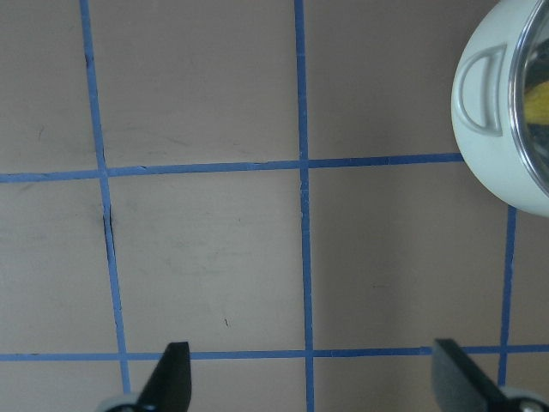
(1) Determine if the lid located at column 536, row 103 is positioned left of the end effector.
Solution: No.
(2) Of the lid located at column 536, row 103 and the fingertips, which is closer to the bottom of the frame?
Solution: The fingertips are closer to the bottom edge than the lid located at column 536, row 103.
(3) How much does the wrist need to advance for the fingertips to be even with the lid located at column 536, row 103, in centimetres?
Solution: About 21.5 centimetres along the axis.
